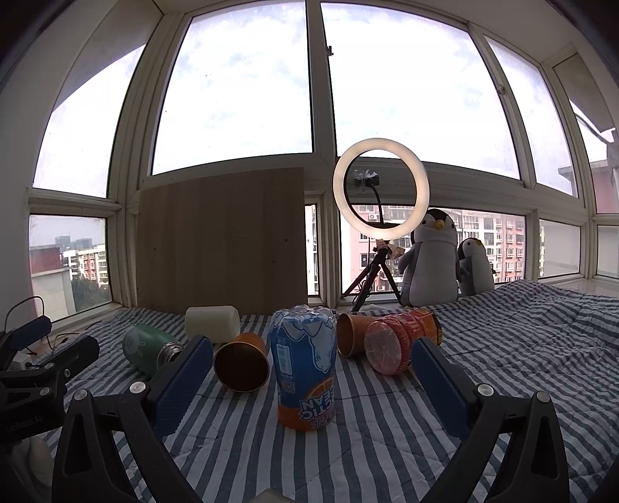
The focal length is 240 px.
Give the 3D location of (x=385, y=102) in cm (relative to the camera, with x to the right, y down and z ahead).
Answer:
(26.2, -57.6, 65.1)

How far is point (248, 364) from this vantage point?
29.9 cm

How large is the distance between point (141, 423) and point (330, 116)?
2.592 ft

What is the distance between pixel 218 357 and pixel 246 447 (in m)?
0.127

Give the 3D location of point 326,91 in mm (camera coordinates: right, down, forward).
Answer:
(54, -576, 621)

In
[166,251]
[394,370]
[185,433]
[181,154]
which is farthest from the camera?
[181,154]

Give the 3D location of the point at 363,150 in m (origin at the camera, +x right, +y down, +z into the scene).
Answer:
(0.127, -0.281, 0.511)

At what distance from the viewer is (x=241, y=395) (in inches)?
10.41

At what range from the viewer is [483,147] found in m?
0.673

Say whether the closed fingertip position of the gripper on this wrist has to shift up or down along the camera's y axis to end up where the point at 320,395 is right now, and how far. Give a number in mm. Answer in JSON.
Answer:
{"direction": "down", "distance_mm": 85}

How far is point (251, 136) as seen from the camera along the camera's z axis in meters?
0.659

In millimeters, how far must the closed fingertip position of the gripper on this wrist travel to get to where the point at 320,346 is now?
77

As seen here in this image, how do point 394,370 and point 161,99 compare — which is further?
point 161,99

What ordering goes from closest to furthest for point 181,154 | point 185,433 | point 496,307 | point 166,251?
point 185,433
point 496,307
point 166,251
point 181,154

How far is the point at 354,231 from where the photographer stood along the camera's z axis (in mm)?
711

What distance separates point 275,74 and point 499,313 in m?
1.010

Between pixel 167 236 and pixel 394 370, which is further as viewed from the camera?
pixel 167 236

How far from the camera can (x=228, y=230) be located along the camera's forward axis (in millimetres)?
612

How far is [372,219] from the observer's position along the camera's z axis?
0.608 meters

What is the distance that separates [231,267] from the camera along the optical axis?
2.002ft

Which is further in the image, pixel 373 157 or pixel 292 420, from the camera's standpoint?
pixel 373 157

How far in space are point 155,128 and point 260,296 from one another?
748mm

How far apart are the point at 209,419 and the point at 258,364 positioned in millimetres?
102

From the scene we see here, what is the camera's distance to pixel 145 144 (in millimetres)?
633

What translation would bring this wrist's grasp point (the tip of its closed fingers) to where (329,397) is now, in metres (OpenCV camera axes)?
(0.018, 0.093, 0.084)

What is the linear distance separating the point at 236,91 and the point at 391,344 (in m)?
0.875

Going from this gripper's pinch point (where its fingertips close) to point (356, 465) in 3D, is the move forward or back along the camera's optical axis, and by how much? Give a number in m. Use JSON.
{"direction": "forward", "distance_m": 0.020}
